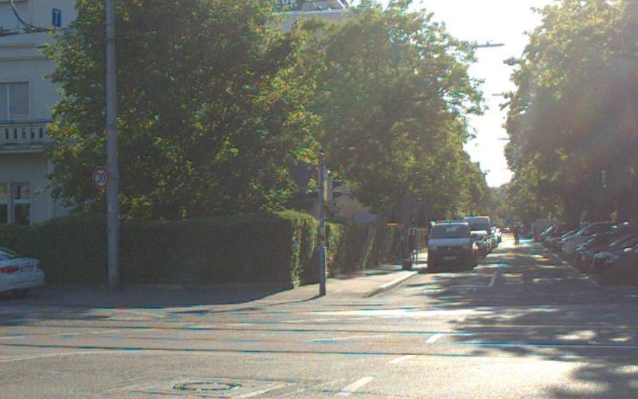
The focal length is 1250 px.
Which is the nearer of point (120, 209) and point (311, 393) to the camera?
point (311, 393)

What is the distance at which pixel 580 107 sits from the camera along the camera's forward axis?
48.0 metres

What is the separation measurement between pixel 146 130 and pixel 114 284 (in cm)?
818

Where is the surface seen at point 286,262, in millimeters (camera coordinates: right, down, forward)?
(-881, 1645, 34113)

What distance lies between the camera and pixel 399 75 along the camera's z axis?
237ft

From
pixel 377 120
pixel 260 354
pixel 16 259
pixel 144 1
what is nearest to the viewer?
pixel 260 354

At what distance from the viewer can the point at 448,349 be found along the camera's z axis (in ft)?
54.0

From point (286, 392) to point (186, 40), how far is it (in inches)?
1303

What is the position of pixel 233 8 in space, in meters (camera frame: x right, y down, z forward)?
(-2.66, -5.66, 38.66)

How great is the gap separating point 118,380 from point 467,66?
62882mm

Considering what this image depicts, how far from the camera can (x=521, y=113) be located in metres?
54.2

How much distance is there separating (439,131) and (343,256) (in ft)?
89.3

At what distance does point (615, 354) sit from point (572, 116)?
33274mm

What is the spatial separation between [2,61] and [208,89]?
67.4 ft

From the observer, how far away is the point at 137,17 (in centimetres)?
3791

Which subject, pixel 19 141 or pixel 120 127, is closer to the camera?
pixel 120 127

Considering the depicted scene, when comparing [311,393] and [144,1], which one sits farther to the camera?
[144,1]

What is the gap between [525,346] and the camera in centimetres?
1674

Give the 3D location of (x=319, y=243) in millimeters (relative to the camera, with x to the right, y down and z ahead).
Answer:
(-1, 1311, 39425)

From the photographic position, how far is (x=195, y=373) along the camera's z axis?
13.2 metres

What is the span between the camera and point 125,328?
2073cm

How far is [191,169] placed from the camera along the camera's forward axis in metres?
42.3

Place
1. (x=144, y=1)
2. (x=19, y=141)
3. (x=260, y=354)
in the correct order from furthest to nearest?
1. (x=19, y=141)
2. (x=144, y=1)
3. (x=260, y=354)
